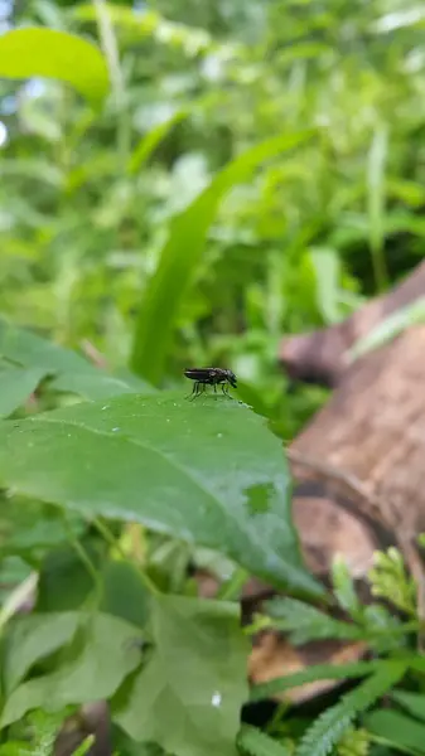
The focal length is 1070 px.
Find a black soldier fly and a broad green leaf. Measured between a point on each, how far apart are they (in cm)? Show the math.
Black soldier fly: pixel (211, 379), depth: about 27.6 cm
Broad green leaf: pixel (189, 256), depth: about 41.6 cm
Gap across the image: about 4.9 cm
Depth gap = 41.6 - 27.6 = 14.0 cm
Total distance = sqrt(gap across the image^2 + depth gap^2) = sqrt(4.9^2 + 14.0^2) = 14.8 cm
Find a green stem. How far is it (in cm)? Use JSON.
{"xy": [124, 555], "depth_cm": 30.8}
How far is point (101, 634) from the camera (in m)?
0.272
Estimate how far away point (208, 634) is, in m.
0.271
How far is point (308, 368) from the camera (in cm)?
50.2
